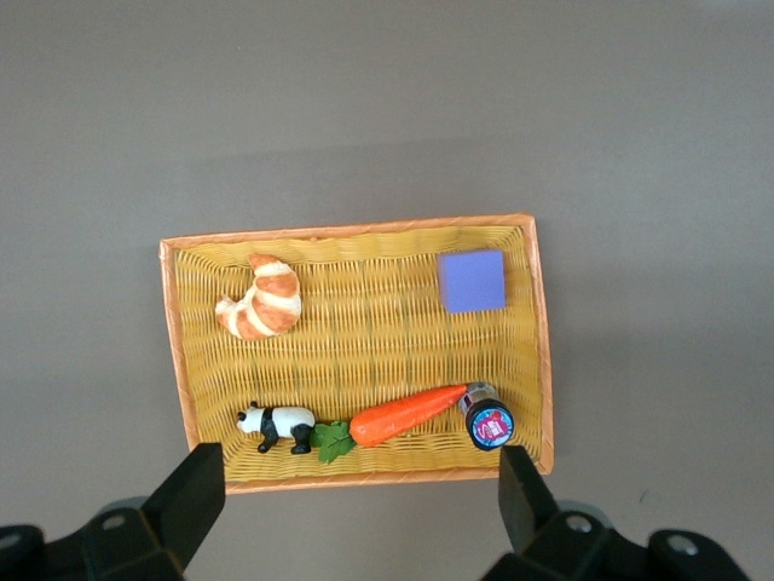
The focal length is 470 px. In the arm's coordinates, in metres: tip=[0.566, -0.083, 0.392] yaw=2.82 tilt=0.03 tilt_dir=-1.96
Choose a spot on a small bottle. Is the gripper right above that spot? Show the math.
Small bottle: at (490, 424)
Going straight down, the gripper lands at: (382, 328)
Gap right in the picture ≈ 0.110 m
Gap up in the picture ≈ -0.089 m
Picture right, in the arm's axes = (cos(yaw), sin(yaw)) = (cos(2.82), sin(2.82)) = (-0.949, 0.316)
Picture up, in the arm's axes = (-sin(yaw), cos(yaw)) = (-0.316, -0.949)
Move = gap right · picture right + gap up · picture up = 0.110 · (-0.949, 0.316) + (-0.089) · (-0.316, -0.949) = (-0.076, 0.119) m
Target = tip + move = (0.566, -0.083) + (-0.076, 0.119) = (0.490, 0.036) m
Length of the move = √((-0.076)² + 0.119²) = 0.141 m
Lined up (within 0.02 m)? 0.141 ≥ 0.02, so no
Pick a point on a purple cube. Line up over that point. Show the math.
Purple cube: at (472, 277)
Going straight down, the gripper lands at: (382, 328)
Gap right in the picture ≈ 0.095 m
Gap up in the picture ≈ 0.060 m
Picture right, in the arm's axes = (cos(yaw), sin(yaw)) = (cos(2.82), sin(2.82)) = (-0.949, 0.316)
Picture up, in the arm's axes = (-sin(yaw), cos(yaw)) = (-0.316, -0.949)
Move = gap right · picture right + gap up · picture up = 0.095 · (-0.949, 0.316) + 0.060 · (-0.316, -0.949) = (-0.109, -0.027) m
Target = tip + move = (0.566, -0.083) + (-0.109, -0.027) = (0.457, -0.110) m
Length of the move = √((-0.109)² + (-0.027)²) = 0.112 m
Already lined up (within 0.02 m)? 0.112 ≥ 0.02, so no
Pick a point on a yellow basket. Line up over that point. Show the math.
Yellow basket: at (375, 339)
Going straight down, the gripper lands at: (382, 328)
Gap right in the picture ≈ -0.008 m
Gap up in the picture ≈ -0.013 m
Picture right, in the arm's axes = (cos(yaw), sin(yaw)) = (cos(2.82), sin(2.82)) = (-0.949, 0.316)
Picture up, in the arm's axes = (-sin(yaw), cos(yaw)) = (-0.316, -0.949)
Move = gap right · picture right + gap up · picture up = -0.008 · (-0.949, 0.316) + (-0.013) · (-0.316, -0.949) = (0.012, 0.010) m
Target = tip + move = (0.566, -0.083) + (0.012, 0.010) = (0.578, -0.073) m
Length of the move = √(0.012² + 0.010²) = 0.016 m
Already lined up (within 0.02 m)? 0.016 < 0.02, so yes
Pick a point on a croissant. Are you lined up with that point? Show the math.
Croissant: at (267, 311)
Going straight down, the gripper lands at: (382, 328)
Gap right in the picture ≈ -0.123 m
Gap up in the picture ≈ 0.027 m
Picture right, in the arm's axes = (cos(yaw), sin(yaw)) = (cos(2.82), sin(2.82)) = (-0.949, 0.316)
Picture up, in the arm's axes = (-sin(yaw), cos(yaw)) = (-0.316, -0.949)
Move = gap right · picture right + gap up · picture up = -0.123 · (-0.949, 0.316) + 0.027 · (-0.316, -0.949) = (0.108, -0.064) m
Target = tip + move = (0.566, -0.083) + (0.108, -0.064) = (0.674, -0.147) m
Length of the move = √(0.108² + (-0.064)²) = 0.126 m
Lined up (within 0.02 m)? 0.126 ≥ 0.02, so no
